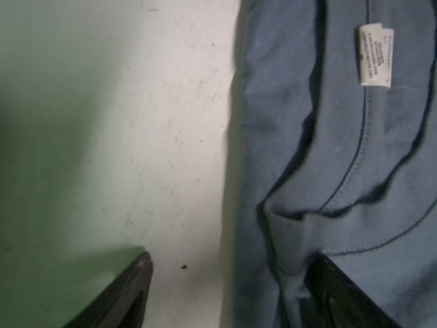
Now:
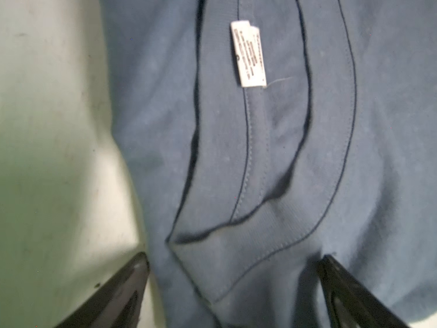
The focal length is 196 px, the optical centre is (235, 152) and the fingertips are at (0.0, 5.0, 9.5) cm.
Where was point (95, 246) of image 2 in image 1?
[187, 232]
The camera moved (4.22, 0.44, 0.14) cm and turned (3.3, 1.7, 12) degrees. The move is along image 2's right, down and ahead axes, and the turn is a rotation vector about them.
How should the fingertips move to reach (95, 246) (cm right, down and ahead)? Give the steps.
Match in image 1: (187, 232)
Lens distortion: small
Corrected for the turn = (187, 232) rotated by (-3.3, -1.7, -12) degrees = (199, 255)
Parallax in x = 199 - 95 = 104 px
Pixels from centre = 199 - 235 = -36 px
Depth = (focal length · move right - pixels from centre · move ahead) / parallax = (196 · 4.22 - (-36) · 0.14) / 104 = (827.12 - (-5.04)) / 104 = 832.16 / 104 = 8.0 cm
Right of the camera ≈ -5.7 cm
Down from the camera ≈ 3.6 cm
From the fingertips = (right, down, depth) - fingertips = (-5.7, 3.6, 8.0) - (0.0, 5.0, 9.5) = (-5.7, -1.4, -1.5) cm
If I closed now, would that point be between the fingertips? no
